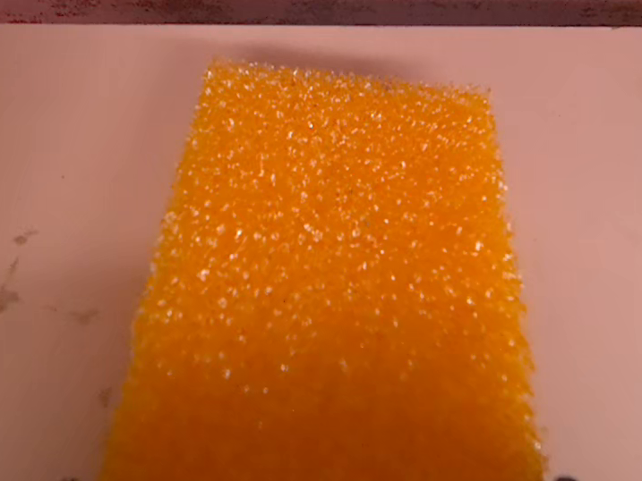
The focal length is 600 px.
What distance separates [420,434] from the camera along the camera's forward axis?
0.321 feet

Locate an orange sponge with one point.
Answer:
(333, 308)

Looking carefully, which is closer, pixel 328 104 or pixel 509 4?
pixel 328 104

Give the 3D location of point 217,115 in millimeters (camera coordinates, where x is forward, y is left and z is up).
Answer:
(135, 24, 27)

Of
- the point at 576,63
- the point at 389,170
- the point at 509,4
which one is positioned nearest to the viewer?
the point at 389,170

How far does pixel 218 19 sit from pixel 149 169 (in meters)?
0.242

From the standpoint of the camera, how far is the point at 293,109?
0.450ft

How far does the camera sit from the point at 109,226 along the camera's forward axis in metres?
0.141

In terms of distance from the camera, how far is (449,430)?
98 mm

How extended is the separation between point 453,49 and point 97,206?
0.380 feet

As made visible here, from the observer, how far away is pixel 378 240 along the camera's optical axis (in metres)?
0.117

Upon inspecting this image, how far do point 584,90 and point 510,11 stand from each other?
8.46 inches

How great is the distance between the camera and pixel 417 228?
12.0cm

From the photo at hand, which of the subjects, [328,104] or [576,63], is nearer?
[328,104]

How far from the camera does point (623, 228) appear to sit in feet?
0.499

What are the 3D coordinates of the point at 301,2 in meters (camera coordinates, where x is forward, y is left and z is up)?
(0.358, 0.012, 0.137)

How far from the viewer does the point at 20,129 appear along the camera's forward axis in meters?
0.156

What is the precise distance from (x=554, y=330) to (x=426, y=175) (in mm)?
42
